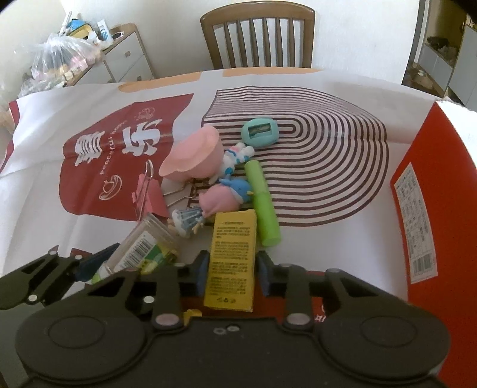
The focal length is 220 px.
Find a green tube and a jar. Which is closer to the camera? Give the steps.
Green tube: pixel (264, 203), depth ≈ 17.8 cm
Jar: pixel (139, 247), depth ≈ 14.9 cm
Comparison: 14.9 < 17.8
Closer: jar
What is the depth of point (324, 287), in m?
0.08
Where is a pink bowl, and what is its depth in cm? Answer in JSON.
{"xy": [194, 158], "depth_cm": 19.8}
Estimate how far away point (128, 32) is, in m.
0.66
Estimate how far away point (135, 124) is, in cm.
26.6
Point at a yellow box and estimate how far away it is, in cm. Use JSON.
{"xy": [232, 263], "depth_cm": 13.3}
